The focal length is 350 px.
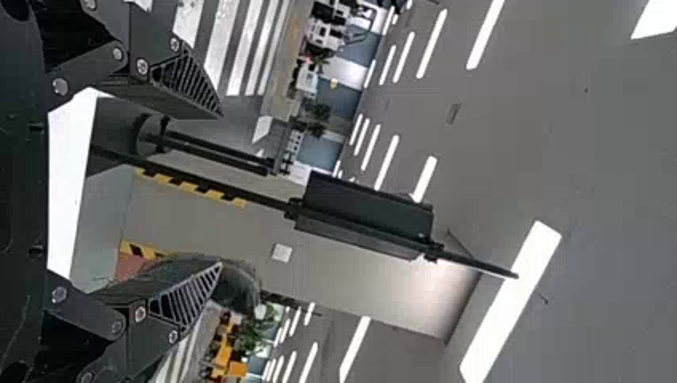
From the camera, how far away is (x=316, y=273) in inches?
103.51

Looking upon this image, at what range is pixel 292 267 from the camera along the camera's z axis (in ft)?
8.551

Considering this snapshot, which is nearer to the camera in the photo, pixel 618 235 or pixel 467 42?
pixel 618 235

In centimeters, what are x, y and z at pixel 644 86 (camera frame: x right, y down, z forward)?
(160.9, -54.5, 180.5)

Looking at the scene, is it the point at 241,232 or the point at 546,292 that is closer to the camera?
the point at 546,292

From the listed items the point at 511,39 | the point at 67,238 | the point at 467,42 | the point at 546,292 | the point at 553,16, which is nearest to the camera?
the point at 67,238

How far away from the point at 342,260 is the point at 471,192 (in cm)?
148.3

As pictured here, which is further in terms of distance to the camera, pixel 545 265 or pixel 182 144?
pixel 182 144

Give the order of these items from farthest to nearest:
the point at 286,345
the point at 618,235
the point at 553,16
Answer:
the point at 286,345 → the point at 553,16 → the point at 618,235

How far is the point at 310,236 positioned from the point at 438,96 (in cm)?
356.3

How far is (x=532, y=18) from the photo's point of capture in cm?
318.0

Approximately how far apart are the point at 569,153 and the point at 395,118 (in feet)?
17.994

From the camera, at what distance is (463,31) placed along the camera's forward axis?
495.7 centimetres

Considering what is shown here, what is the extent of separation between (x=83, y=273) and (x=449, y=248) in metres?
2.693

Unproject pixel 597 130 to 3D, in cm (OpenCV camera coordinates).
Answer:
(152.8, -35.5, 202.0)

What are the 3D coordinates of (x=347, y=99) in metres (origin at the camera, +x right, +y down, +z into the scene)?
(0.240, -2.611, 9.967)

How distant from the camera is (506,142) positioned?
9.664 feet

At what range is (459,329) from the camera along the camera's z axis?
2.740 metres

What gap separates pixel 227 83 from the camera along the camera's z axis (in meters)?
3.879

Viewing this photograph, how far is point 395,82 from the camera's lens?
8.360 meters

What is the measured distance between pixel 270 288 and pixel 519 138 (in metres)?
2.305

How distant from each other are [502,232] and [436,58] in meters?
4.240

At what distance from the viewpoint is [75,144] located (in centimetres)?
56.2
